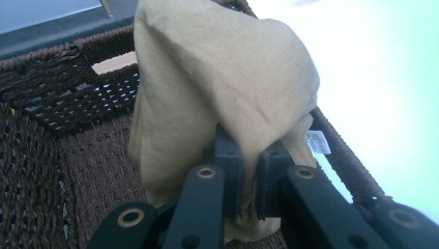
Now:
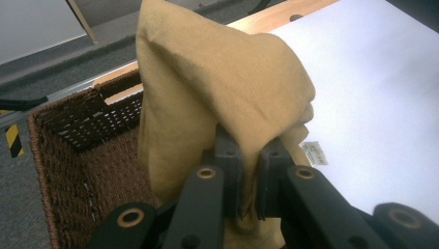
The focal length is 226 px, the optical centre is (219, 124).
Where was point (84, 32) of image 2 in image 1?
[99, 3]
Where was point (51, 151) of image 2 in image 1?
[2, 137]
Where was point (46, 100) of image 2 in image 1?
hidden
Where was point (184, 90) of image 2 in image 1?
moved
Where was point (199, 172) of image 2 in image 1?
on the gripper
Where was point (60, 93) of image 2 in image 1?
hidden
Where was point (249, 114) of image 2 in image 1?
moved
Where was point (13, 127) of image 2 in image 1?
hidden
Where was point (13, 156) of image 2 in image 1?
hidden
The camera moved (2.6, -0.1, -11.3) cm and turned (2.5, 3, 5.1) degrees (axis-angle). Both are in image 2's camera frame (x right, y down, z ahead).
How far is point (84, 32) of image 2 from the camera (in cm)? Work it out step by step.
Same point in image 1: (99, 3)
Lens distortion: small
Corrected for the turn = (99, 3) rotated by (-2.5, -3, -5.1) degrees = (76, 24)
Shift in x = 76 - 84 = -8 px, too small to triangulate
Depth by eye: about 129.8 cm
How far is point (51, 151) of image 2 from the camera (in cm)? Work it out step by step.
Same point in image 1: (2, 137)
Lens distortion: small
Corrected for the turn = (2, 137) rotated by (-2.5, -3, -5.1) degrees = (-21, 169)
Shift in x = -21 - 51 = -72 px
Pixels from centre = -21 - 219 = -240 px
Depth = (focal length * move right - pixels from centre * move ahead) / shift = (226 * 2.6 - (-240) * (-11.3)) / (-72) = (587.6 - 2712) / (-72) = -2124.4 / (-72) = 29.5 cm
